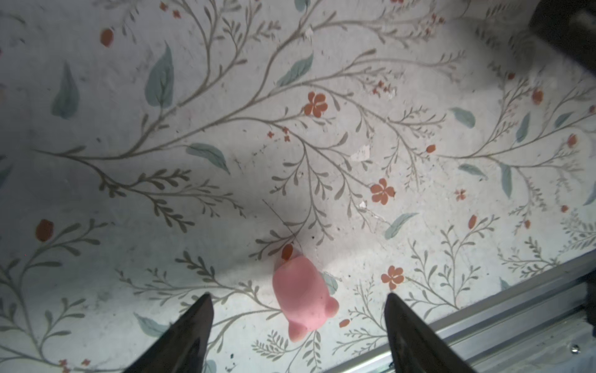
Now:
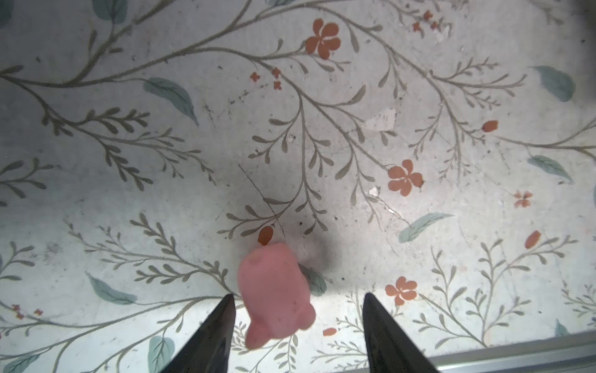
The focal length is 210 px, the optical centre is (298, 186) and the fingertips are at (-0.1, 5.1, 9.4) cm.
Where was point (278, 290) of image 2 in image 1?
[309, 289]
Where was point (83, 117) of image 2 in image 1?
[135, 180]
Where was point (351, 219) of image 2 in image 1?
[349, 228]
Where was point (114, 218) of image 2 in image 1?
[161, 259]
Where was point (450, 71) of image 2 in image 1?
[400, 116]
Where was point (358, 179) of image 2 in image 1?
[350, 197]
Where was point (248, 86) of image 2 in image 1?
[265, 141]
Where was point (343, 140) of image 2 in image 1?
[337, 171]
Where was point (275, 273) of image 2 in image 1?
[304, 279]
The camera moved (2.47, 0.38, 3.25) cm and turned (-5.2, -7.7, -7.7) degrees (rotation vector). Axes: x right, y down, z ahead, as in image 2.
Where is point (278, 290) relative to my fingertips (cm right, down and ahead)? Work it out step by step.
Same point in image 1: (309, 289)
Lens distortion: small
With the camera's turn undone = (309, 289) rotated by (5.2, 7.7, 7.7) degrees = (324, 270)
Parallax in x = 324 - 278 = 46 px
Pixels from centre = 324 - 298 = 26 px
Depth = (focal length · move right - pixels from centre · move ahead) / parallax = (210 · 2.47 - 26 · 3.25) / 46 = (518.7 - 84.5) / 46 = 434.2 / 46 = 9.4 cm
Right of the camera ≈ -0.9 cm
Down from the camera ≈ 4.4 cm
From the fingertips = (right, down, depth) - fingertips = (-0.9, 4.4, 9.4) - (-0.1, 5.1, 9.4) = (-0.8, -0.7, 0.0) cm
Would the fingertips close on that exact spot? yes
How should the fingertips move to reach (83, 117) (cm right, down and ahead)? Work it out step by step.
Same point in image 1: (135, 180)
Lens distortion: small
With the camera's turn undone = (135, 180) rotated by (5.2, 7.7, 7.7) degrees = (178, 144)
Parallax in x = 178 - 83 = 95 px
Pixels from centre = 178 - 298 = -120 px
Depth = (focal length · move right - pixels from centre · move ahead) / parallax = (210 · 2.47 - (-120) · 3.25) / 95 = (518.7 - (-390)) / 95 = 908.7 / 95 = 9.6 cm
Right of the camera ≈ -9.9 cm
Down from the camera ≈ -2.9 cm
From the fingertips = (right, down, depth) - fingertips = (-9.9, -2.9, 9.6) - (-0.1, 5.1, 9.4) = (-9.8, -8.0, 0.2) cm
Would the fingertips close on that exact spot? no
